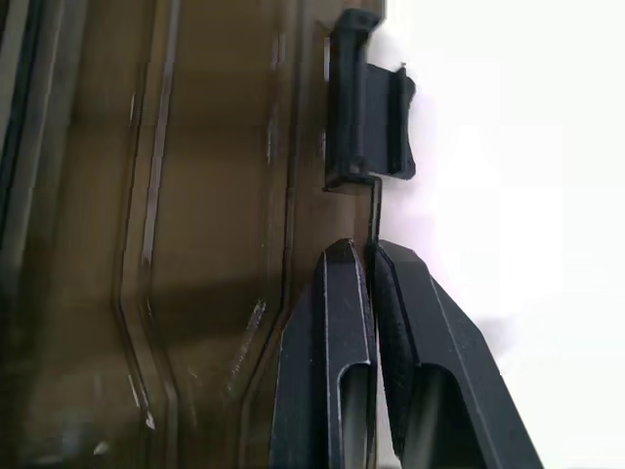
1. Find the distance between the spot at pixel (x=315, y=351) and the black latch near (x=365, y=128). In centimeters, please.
About 6.3 cm
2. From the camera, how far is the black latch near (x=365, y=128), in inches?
About 4.0 in
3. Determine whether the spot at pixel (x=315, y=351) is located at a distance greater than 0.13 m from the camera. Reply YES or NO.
NO
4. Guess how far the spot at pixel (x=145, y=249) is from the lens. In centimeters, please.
About 9.1 cm
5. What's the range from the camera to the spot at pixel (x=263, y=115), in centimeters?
About 10.8 cm
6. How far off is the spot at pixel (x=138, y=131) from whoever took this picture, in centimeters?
About 9.4 cm
